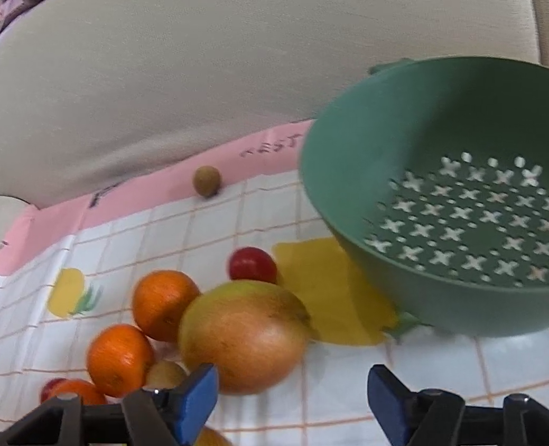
The nearer to the camera, of the empty green colander located at (x=484, y=218) and the red-green apple located at (x=242, y=334), is the red-green apple.
Weighing the backrest located at (x=246, y=39) against pixel (x=251, y=349) for camera distance, the nearer is pixel (x=251, y=349).
Looking through the camera, pixel (x=461, y=164) is about 27 cm away.
Weighing pixel (x=379, y=402) against pixel (x=211, y=252) for camera distance, the nearer is pixel (x=379, y=402).
The distance from the red-green apple located at (x=242, y=334) to the empty green colander located at (x=484, y=218) is 17 cm.
The backrest located at (x=246, y=39) and pixel (x=211, y=252) sit about 24 cm from each other.
Seen from the camera, pixel (x=46, y=247) lies at a depth of 43 cm.
The scene depth at pixel (x=163, y=277) is 24 cm.
